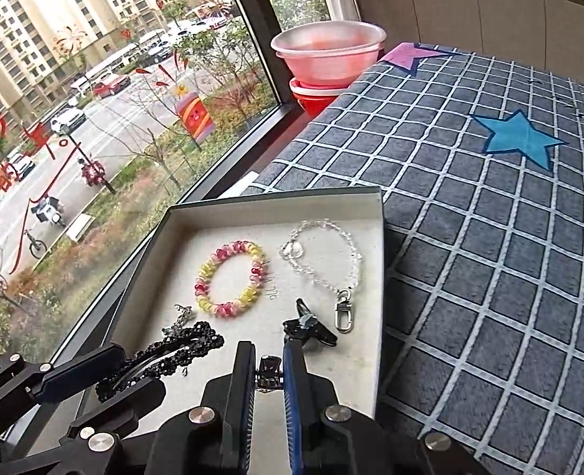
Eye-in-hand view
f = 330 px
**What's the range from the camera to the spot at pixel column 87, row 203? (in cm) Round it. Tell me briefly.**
The range from the camera to the spot at pixel column 87, row 203 is 78 cm.

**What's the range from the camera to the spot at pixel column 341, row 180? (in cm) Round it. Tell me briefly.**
The range from the camera to the spot at pixel column 341, row 180 is 32 cm.

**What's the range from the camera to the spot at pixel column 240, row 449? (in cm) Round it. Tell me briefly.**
The range from the camera to the spot at pixel column 240, row 449 is 7 cm.

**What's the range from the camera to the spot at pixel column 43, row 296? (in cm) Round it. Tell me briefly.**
The range from the camera to the spot at pixel column 43, row 296 is 71 cm.

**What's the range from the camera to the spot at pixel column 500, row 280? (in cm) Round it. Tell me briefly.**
The range from the camera to the spot at pixel column 500, row 280 is 21 cm.

